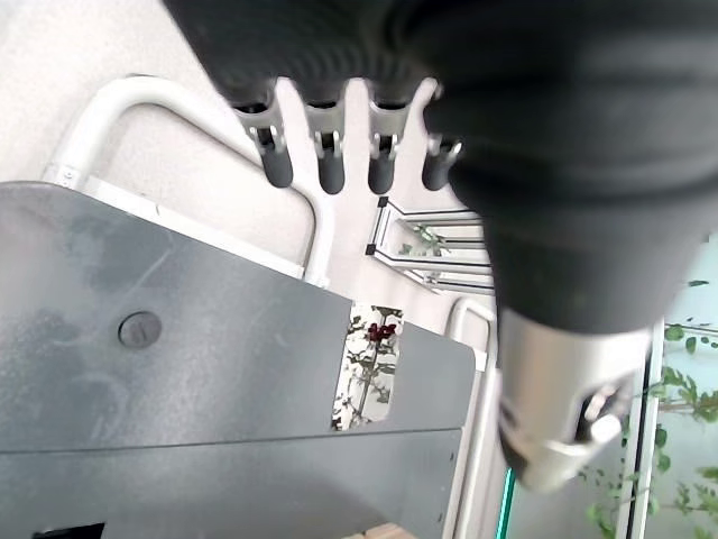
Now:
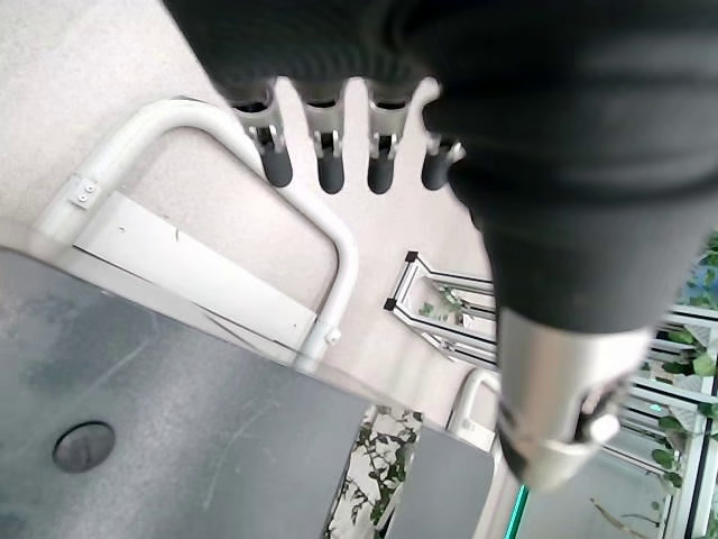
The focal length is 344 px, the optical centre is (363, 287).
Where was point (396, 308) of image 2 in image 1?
[377, 251]
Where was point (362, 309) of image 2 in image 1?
[345, 257]
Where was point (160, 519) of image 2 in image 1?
[208, 386]
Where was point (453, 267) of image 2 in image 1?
[424, 205]
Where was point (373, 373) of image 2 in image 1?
hidden
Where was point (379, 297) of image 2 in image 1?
[359, 244]
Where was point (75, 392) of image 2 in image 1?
[125, 289]
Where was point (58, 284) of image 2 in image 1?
[94, 209]
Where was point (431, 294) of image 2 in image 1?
[407, 235]
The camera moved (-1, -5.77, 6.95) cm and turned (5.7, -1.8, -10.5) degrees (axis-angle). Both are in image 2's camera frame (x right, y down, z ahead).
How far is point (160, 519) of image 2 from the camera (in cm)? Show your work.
Same point in image 1: (208, 386)
Lens distortion: small
Corrected for the turn = (208, 386) rotated by (-5.7, 1.8, 10.5) degrees = (198, 392)
Disparity in y = 392 - 519 = -127 px
Pixels from centre = 392 - 287 = 105 px
Depth = (focal length * move down - pixels from centre * move ahead) / disparity = (344 * (-5.77) - 105 * 6.95) / (-127) = (-1984.88 - 729.75) / (-127) = -2714.63 / (-127) = 21.4 cm
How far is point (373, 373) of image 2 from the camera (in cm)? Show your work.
Same point in image 1: hidden, so can't triangulate
Estimated depth: about 114.6 cm
